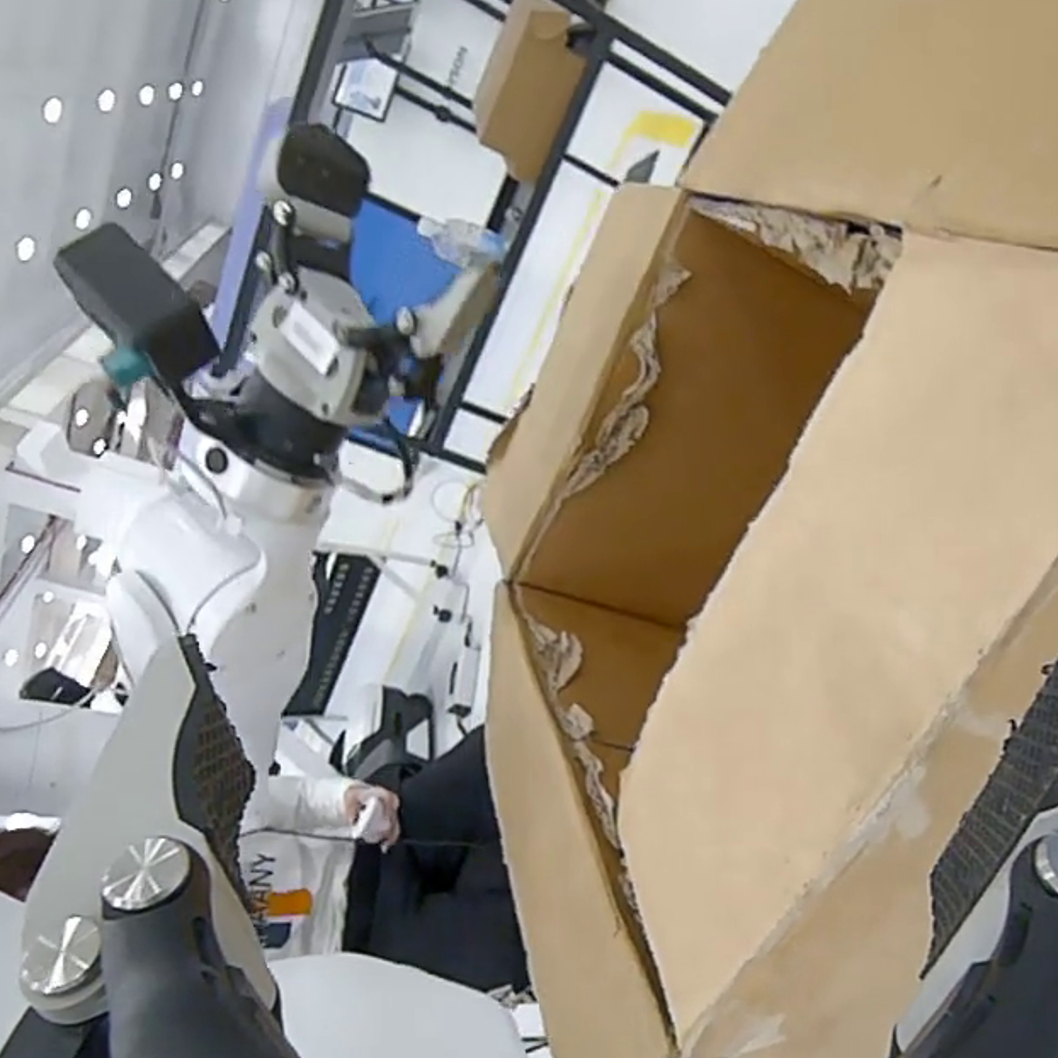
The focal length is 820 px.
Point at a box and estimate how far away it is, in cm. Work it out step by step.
Location: (529, 82)
Edge pixels: (498, 152), (561, 9)
Size in the image = √((561 - 498)² + (152 - 9)²) = 156 px
Physical size ≈ 22.5 cm
Depth = focal length · physical size / size in the image = 820 · 22.5 / 156 = 118.3 cm
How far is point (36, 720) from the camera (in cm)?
65.6
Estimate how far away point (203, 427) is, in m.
0.419
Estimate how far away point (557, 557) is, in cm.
47.6
